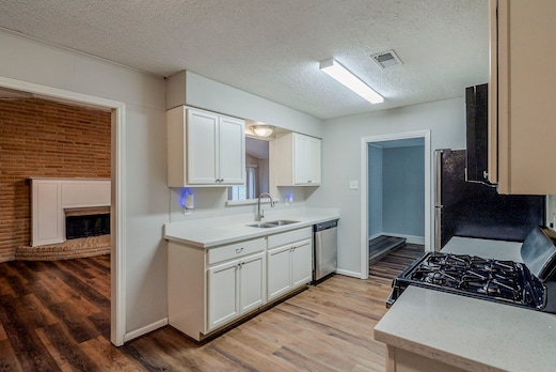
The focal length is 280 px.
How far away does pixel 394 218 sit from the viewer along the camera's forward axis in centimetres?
667

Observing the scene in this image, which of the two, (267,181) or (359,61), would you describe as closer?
(359,61)

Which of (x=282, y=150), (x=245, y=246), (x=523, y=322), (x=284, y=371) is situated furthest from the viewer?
(x=282, y=150)

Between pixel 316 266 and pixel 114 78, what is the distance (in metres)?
3.13

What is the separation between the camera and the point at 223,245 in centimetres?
257

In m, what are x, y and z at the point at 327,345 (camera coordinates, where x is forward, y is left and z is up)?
(2.38, -0.43, -1.38)

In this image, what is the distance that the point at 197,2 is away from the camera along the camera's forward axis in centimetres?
162

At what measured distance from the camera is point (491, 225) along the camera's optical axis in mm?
2383

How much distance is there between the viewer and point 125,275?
100 inches

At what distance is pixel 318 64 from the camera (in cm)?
239

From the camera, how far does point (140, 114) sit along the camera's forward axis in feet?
8.68

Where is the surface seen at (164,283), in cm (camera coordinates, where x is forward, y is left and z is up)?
(283, 112, -97)

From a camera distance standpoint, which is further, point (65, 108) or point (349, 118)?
point (65, 108)

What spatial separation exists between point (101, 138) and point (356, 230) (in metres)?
5.71

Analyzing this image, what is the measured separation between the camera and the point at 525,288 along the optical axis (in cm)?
123

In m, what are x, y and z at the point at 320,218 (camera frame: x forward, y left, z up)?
(3.99, -0.63, -0.47)

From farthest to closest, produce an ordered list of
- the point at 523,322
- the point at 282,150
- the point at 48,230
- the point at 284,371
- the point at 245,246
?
the point at 48,230
the point at 282,150
the point at 245,246
the point at 284,371
the point at 523,322

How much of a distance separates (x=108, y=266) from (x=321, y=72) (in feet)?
15.5

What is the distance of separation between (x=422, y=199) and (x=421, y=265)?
5277 mm

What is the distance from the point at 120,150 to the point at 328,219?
2.74m

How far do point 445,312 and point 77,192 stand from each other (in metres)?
6.74

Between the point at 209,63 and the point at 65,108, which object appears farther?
the point at 65,108

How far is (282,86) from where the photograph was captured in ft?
9.74
